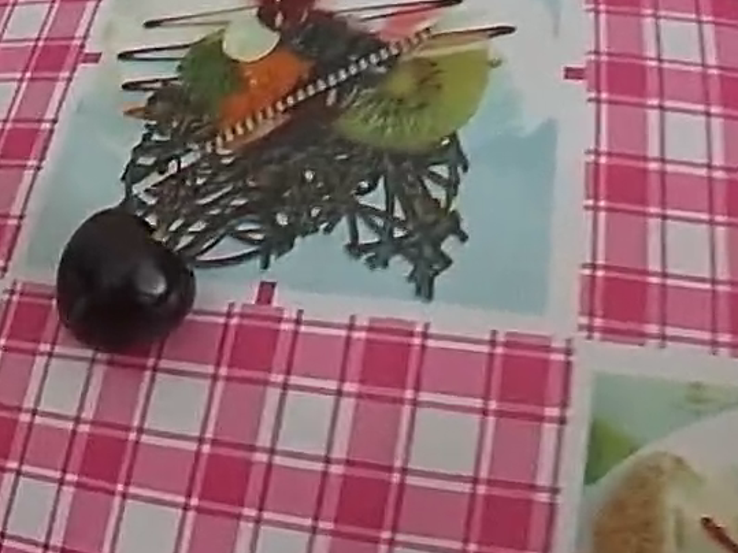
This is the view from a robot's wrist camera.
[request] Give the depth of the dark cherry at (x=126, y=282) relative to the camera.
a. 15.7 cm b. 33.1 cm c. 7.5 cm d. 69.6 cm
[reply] a
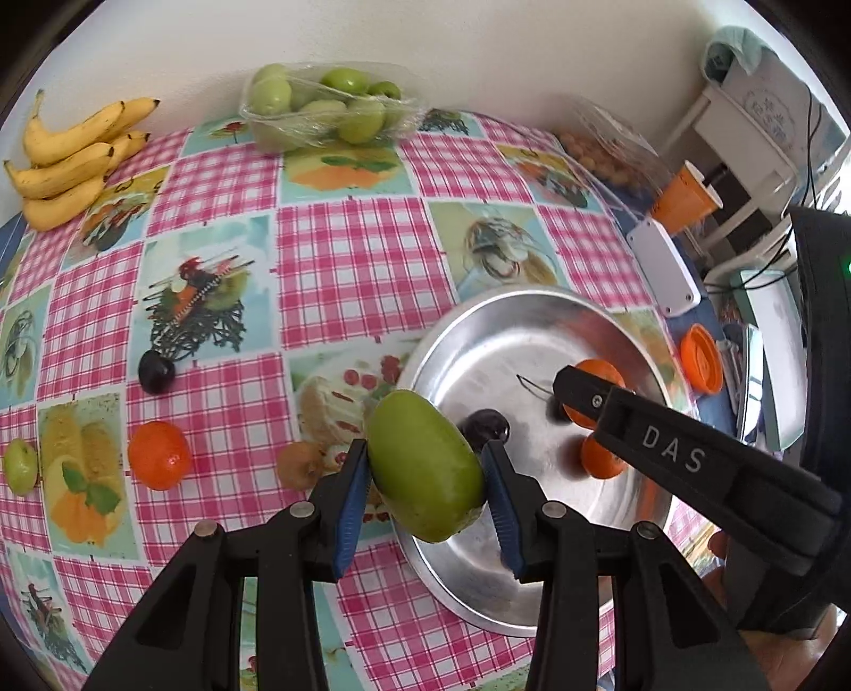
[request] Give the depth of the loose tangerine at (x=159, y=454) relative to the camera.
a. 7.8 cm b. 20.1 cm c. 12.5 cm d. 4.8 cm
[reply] c
